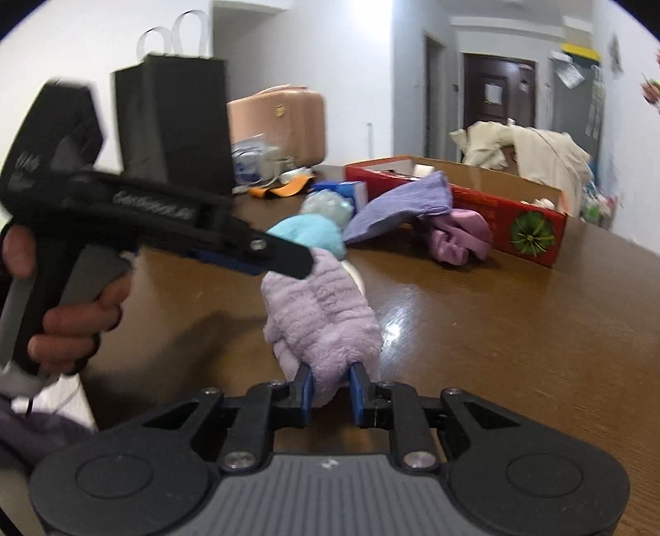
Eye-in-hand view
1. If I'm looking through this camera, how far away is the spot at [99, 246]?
roughly 11.2 cm
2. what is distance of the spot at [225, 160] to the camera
roughly 61.8 cm
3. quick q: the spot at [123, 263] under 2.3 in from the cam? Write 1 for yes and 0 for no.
0
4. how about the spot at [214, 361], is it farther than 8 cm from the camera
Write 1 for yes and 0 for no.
1
